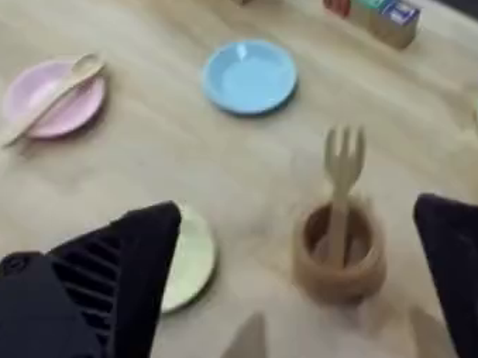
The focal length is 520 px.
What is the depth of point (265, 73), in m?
0.45
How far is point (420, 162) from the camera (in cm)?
41.3
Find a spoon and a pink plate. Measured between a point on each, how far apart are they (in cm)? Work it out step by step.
Spoon: pixel (88, 65), depth ≈ 43.8 cm
Pink plate: pixel (79, 106), depth ≈ 42.8 cm
Difference in the image plane ≈ 3.6 cm
Depth difference = 43.8 - 42.8 = 1.0 cm
Distance = √(difference in the image plane² + depth difference²) = √(3.6² + 1.0²) = 3.7 cm
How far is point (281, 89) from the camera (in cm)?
43.6
